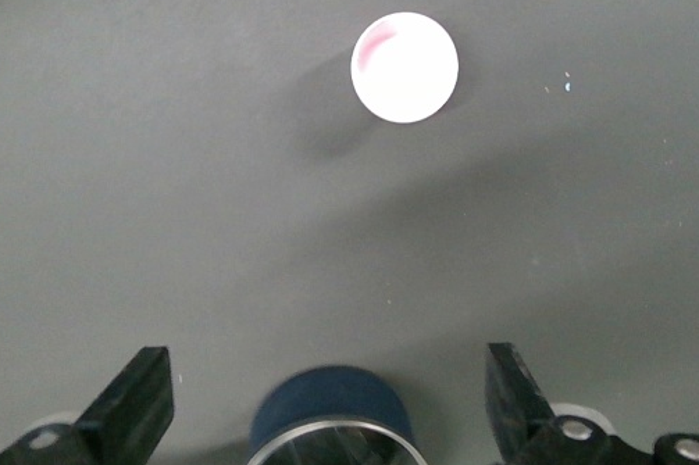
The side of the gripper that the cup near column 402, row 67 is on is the right.
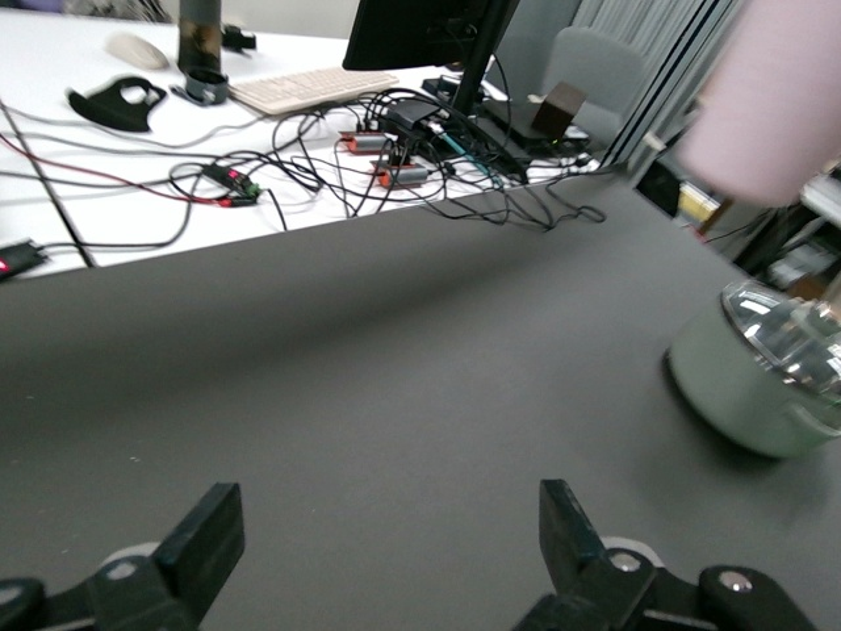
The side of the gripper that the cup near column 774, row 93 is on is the right.
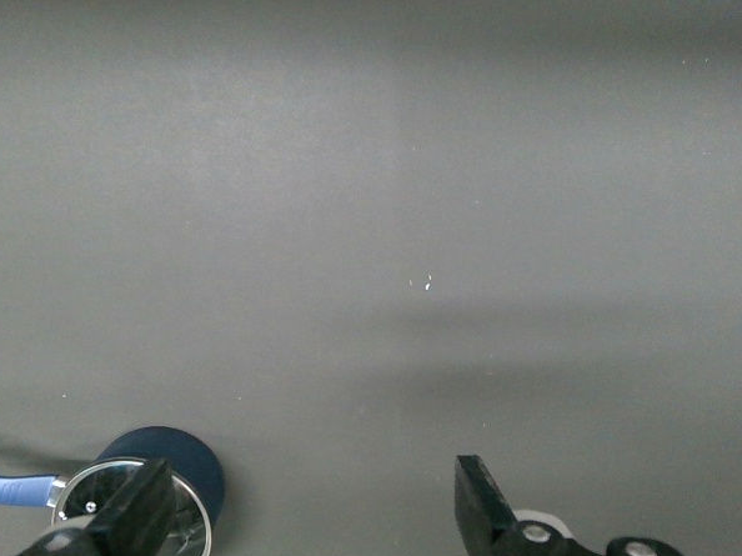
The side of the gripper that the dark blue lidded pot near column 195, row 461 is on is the left.
